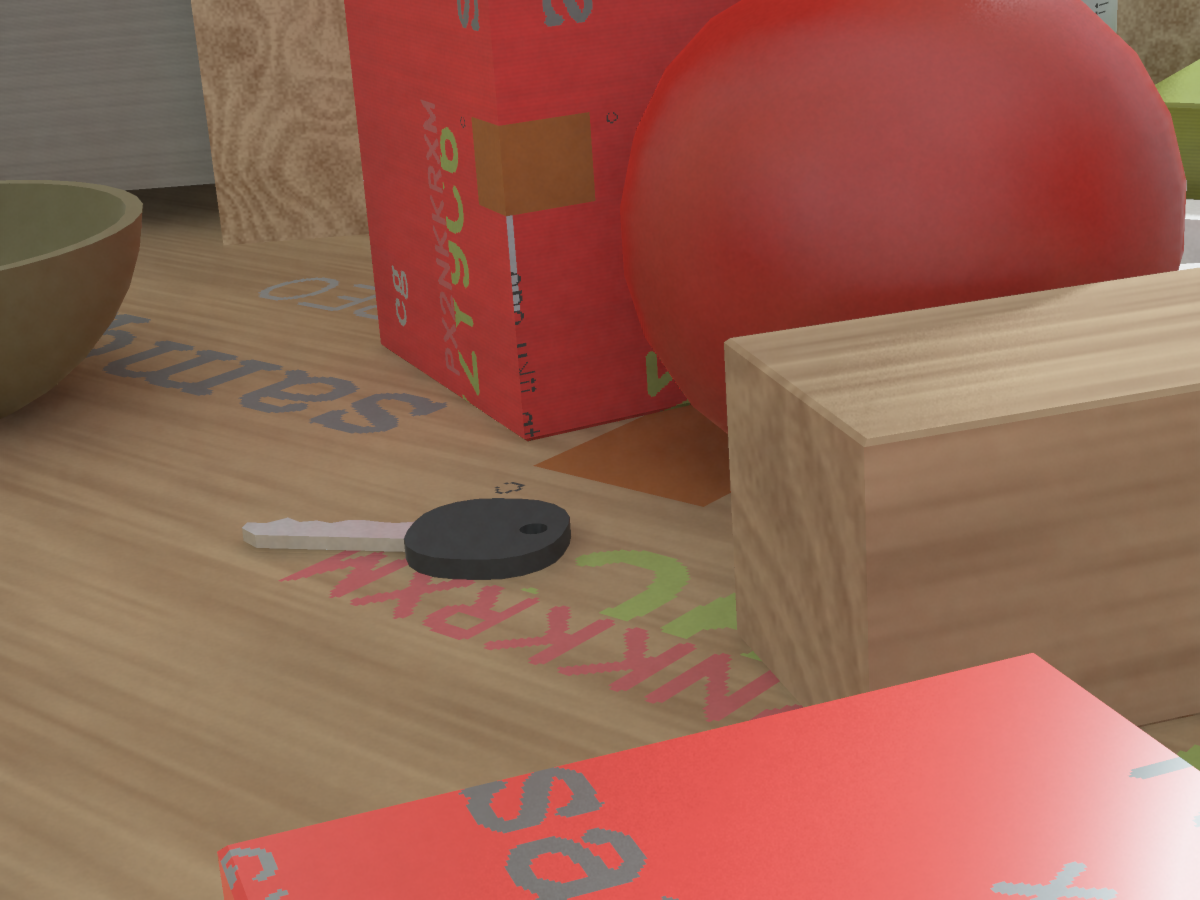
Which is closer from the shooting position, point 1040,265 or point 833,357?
point 833,357

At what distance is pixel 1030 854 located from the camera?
0.472ft

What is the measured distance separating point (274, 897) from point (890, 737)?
0.170 feet

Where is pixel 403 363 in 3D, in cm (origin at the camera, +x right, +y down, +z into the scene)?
(-3.6, -1.6, 36.4)

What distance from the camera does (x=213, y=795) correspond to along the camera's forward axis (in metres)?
0.215

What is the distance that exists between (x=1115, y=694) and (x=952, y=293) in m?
0.060

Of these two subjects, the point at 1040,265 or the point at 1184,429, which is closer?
the point at 1184,429

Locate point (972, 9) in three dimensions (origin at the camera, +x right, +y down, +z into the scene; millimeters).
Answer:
(49, -57, 256)

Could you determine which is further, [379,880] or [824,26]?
[824,26]

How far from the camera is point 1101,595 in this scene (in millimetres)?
208

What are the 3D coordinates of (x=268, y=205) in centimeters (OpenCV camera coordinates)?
(-7.8, -5.8, 46.1)

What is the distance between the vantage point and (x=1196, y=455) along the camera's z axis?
0.676ft

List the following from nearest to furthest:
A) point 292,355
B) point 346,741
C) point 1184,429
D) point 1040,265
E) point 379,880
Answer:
point 379,880 → point 1184,429 → point 346,741 → point 1040,265 → point 292,355

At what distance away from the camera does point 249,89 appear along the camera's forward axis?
452mm

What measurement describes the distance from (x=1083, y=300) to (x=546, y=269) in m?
0.101

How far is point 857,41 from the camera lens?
0.830ft

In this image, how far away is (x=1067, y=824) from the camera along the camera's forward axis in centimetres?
14.7

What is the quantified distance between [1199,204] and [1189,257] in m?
0.014

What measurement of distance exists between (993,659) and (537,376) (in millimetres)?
124

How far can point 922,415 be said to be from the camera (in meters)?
0.200

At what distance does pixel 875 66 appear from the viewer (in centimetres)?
25.1

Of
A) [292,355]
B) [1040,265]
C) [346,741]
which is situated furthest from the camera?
[292,355]

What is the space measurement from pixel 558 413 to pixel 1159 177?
104 mm
